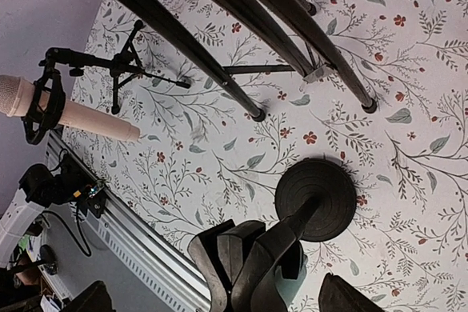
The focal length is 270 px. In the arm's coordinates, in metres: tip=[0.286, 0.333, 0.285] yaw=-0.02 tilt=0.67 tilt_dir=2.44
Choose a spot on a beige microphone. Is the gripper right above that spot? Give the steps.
Beige microphone: pixel (12, 94)
Going straight down, the gripper lands at: (256, 260)
Gap right in the image ≈ -0.273 m
Gap up in the image ≈ 0.124 m
Image right, in the arm's axes = (cos(yaw), sin(yaw)) = (cos(-0.02), sin(-0.02)) = (1.000, -0.020)
Image up, in the arm's axes = (-sin(yaw), cos(yaw)) = (0.020, 1.000)
Move = gap right × image right + gap up × image up = -0.273 × (1.000, -0.020) + 0.124 × (0.020, 1.000) = (-0.271, 0.129) m
Goal = tip + move = (0.286, 0.333) + (-0.271, 0.129) = (0.015, 0.462) m
Length of the move = √((-0.271)² + 0.129²) = 0.300 m
Lined up (within 0.02 m)? 0.300 ≥ 0.02, so no
